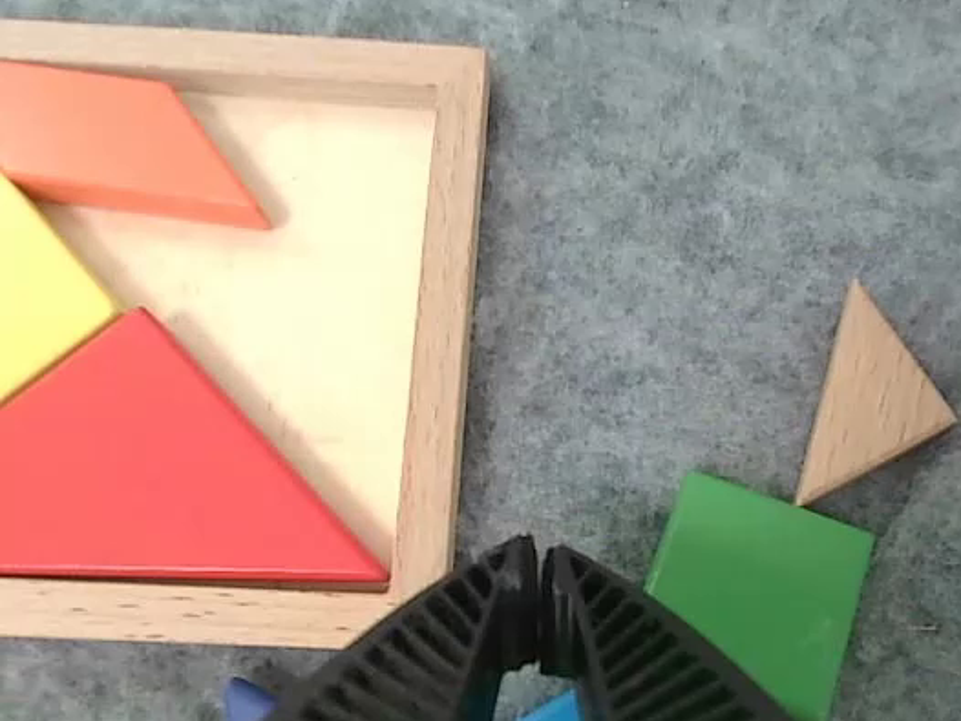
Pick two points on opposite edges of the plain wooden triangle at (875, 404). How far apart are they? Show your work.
True size ≈ 2.5 cm
Endpoints: (822, 391), (953, 424)
Size in pixels = √((953 − 822)² + (424 − 391)²) = 135 px
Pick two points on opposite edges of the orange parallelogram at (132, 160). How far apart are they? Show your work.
True size ≈ 2.7 cm
Endpoints: (125, 210), (144, 78)
Size in pixels = √((144 − 125)² + (210 − 78)²) = 133 px
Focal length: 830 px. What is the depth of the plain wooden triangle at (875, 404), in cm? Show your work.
Distance from the camera = focal length × true size / size in pixels = 830 × 2.5 / 135 = 15.4 cm
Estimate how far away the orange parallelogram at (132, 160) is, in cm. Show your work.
Distance from the camera = focal length × true size / size in pixels = 830 × 2.7 / 133 = 16.8 cm
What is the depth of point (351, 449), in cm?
15.9
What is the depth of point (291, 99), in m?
0.178
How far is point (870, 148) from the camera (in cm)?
18.1
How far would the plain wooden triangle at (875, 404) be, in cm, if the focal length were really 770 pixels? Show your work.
Distance from the camera = focal length × true size / size in pixels = 770 × 2.5 / 135 = 14.3 cm
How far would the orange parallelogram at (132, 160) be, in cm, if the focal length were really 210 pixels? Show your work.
Distance from the camera = focal length × true size / size in pixels = 210 × 2.7 / 133 = 4.3 cm
